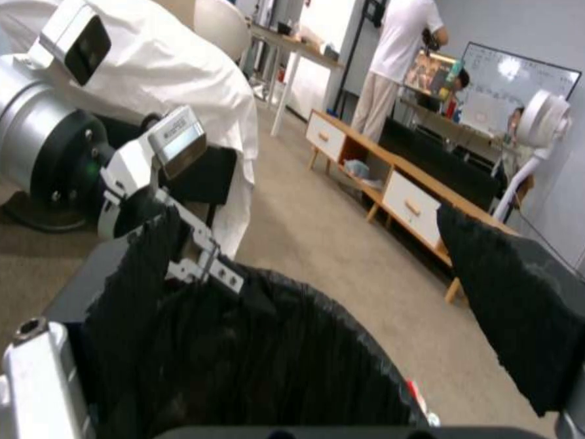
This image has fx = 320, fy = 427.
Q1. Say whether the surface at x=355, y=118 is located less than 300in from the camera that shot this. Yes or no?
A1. Yes

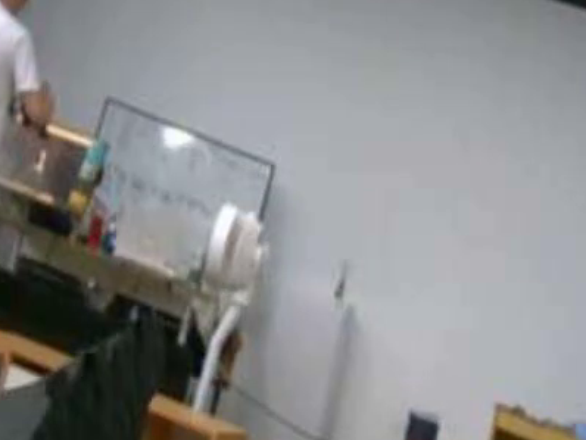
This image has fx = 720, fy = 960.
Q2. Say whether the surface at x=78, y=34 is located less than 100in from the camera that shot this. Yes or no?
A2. No

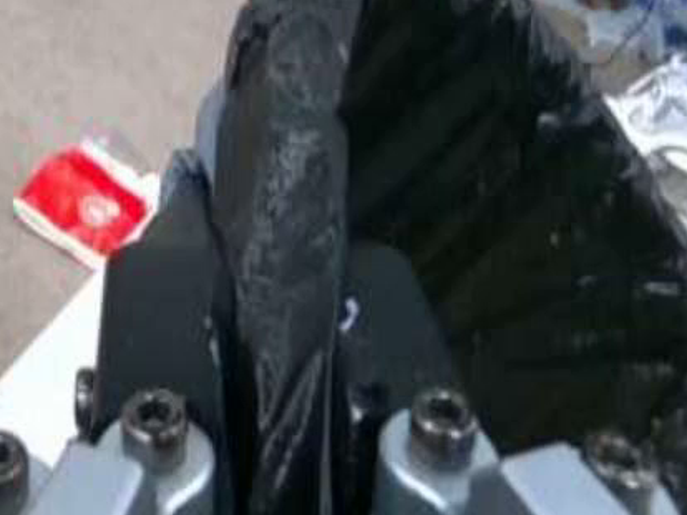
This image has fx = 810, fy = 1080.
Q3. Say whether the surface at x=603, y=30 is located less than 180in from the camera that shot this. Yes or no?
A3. Yes

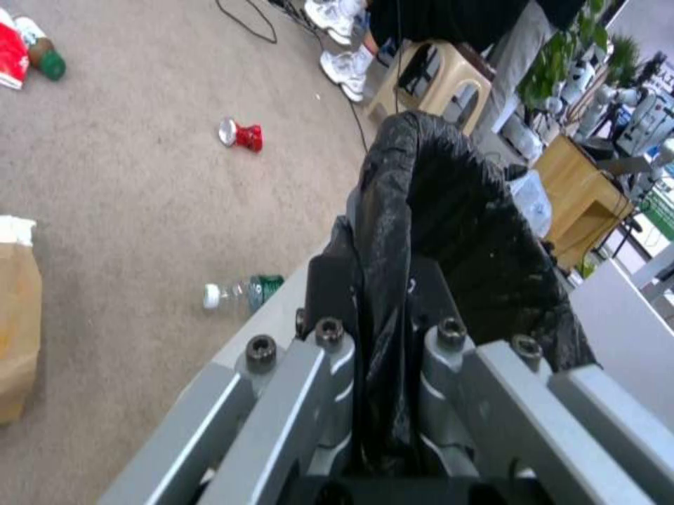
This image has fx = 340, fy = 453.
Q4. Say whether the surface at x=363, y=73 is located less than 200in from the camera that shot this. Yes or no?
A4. Yes

